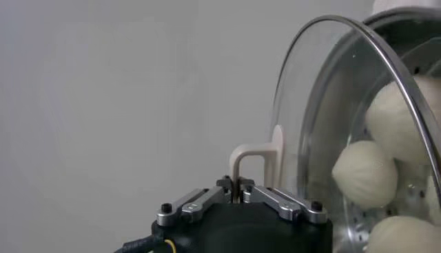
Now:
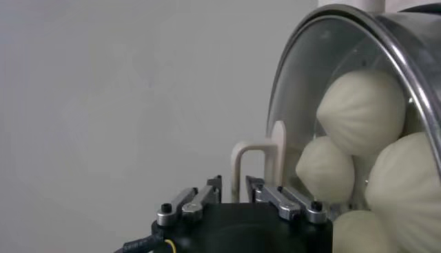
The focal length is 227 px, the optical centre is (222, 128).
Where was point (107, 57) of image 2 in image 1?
[144, 51]
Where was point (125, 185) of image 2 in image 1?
[150, 176]
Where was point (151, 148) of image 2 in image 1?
[178, 143]
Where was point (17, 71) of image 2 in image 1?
[60, 61]
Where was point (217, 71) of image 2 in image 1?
[248, 72]
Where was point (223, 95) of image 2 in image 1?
[253, 96]
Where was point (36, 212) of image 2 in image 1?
[65, 195]
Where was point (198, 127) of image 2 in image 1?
[225, 125]
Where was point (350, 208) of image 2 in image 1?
[389, 213]
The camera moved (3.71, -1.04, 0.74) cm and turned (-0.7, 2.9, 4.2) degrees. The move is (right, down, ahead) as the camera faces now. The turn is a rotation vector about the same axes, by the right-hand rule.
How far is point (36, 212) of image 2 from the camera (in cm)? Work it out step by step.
Match in image 1: (65, 195)
Lens distortion: small
With the camera's turn undone = (65, 195) rotated by (0.7, -2.9, -4.2) degrees = (54, 207)
Shift in x = 54 − 36 = 18 px
Pixels from centre = 54 − 222 = -168 px
Depth = (focal length × move right − pixels from centre × move ahead) / shift = (227 × 3.71 − (-168) × 0.74) / 18 = (842.17 − (-124.32)) / 18 = 966.49 / 18 = 53.7 cm
